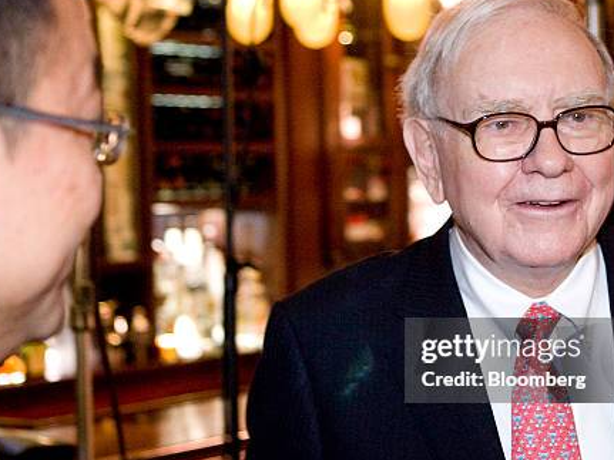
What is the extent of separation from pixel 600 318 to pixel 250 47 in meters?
1.46

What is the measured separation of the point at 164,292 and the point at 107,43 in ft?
4.66

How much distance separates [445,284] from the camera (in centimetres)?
159

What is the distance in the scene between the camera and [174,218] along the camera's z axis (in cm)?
559

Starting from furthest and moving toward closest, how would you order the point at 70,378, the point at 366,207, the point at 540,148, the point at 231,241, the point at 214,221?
the point at 366,207 > the point at 214,221 > the point at 70,378 > the point at 231,241 > the point at 540,148

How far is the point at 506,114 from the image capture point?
1.45m

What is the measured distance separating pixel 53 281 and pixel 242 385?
4.15m

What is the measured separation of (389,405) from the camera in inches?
59.2

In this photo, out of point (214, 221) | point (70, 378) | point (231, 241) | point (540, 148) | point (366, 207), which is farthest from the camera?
point (366, 207)

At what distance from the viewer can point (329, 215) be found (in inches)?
245

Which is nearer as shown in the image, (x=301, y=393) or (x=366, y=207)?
(x=301, y=393)

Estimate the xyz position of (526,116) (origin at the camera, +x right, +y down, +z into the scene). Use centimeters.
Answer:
(33, -17, 145)

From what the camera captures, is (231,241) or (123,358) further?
(123,358)

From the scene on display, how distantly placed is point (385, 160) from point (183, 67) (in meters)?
1.77

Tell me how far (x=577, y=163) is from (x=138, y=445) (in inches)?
78.3

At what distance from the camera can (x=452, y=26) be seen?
1537mm

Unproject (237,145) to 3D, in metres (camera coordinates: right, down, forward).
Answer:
(-0.40, -0.49, 5.54)

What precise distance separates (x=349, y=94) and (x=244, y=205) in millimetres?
1174

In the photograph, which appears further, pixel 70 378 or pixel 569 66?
pixel 70 378

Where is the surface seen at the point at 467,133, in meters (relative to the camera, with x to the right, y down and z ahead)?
(0.25, -0.15, 1.48)

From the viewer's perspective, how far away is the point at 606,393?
4.83 ft

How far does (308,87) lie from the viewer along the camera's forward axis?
6.13m

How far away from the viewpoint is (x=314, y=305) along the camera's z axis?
5.24 ft
